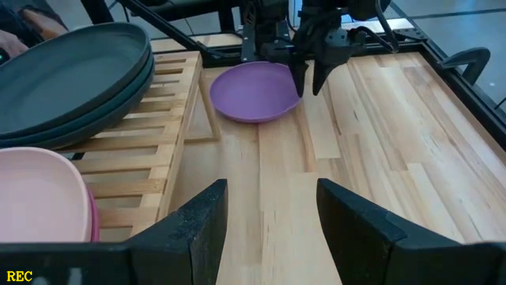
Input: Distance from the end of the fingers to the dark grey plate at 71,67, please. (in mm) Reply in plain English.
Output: Straight-line range from the fingertips to the dark grey plate at 71,67: 315 millimeters.
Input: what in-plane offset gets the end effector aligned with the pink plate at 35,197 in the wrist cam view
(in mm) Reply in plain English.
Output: The lateral and vertical move bringing the gripper in line with the pink plate at 35,197 is 176 millimeters left and 51 millimeters down.
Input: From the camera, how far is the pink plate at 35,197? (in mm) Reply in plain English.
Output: The range from the camera to the pink plate at 35,197 is 193 millimeters.
